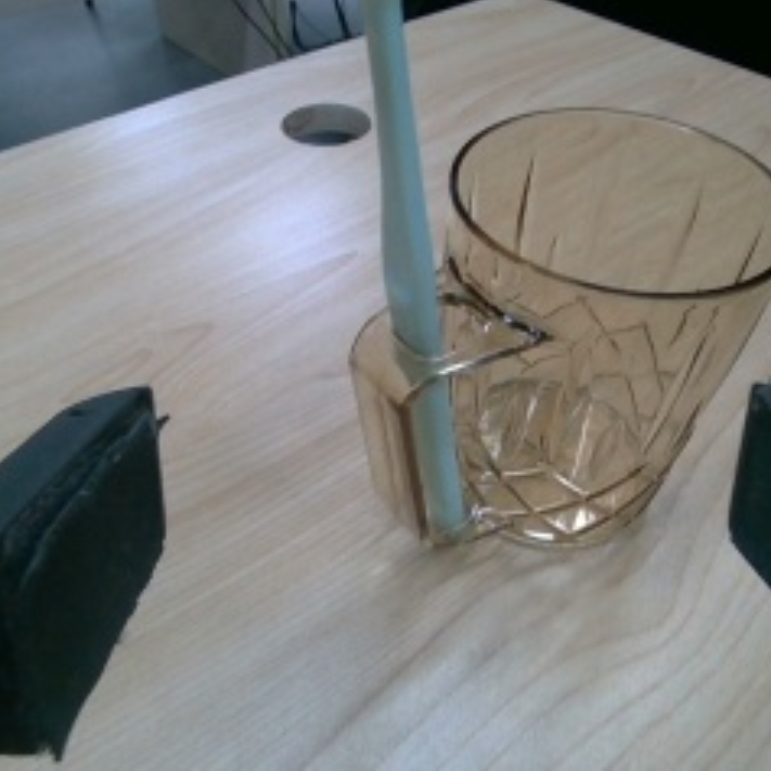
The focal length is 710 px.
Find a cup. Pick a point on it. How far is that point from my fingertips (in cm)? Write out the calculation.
Where the fingertips would meet: at (435, 421), depth ≈ 11.2 cm
Cup: at (626, 226), depth ≈ 19.6 cm
Ahead = object depth − fingertip depth = 19.6 − 11.2 = 8.4 cm
Right of the fingertips ≈ 6.2 cm
Down from the fingertips ≈ -5.0 cm
Total distance = √(ahead² + right² + down²) = √(8.4² + 6.2² + (-5.0)²) = 11.6 cm
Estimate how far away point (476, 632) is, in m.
0.190
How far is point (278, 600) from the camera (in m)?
0.196
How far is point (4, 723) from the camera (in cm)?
6.5
